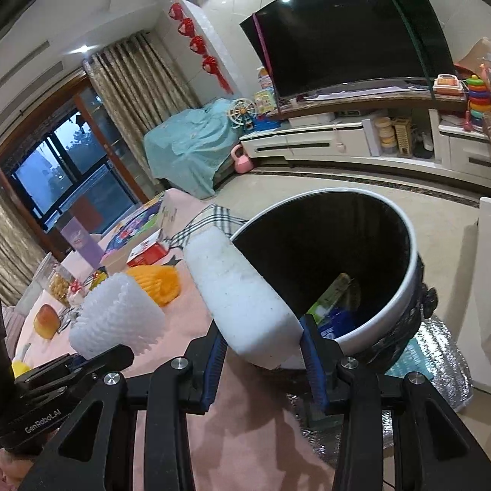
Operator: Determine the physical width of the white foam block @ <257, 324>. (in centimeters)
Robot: 2.7 cm
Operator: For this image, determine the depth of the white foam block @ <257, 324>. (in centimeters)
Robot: 8.7 cm
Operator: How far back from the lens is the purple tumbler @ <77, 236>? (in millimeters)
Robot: 479 mm
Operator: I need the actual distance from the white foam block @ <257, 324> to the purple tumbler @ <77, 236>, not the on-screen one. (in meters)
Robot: 0.636 m
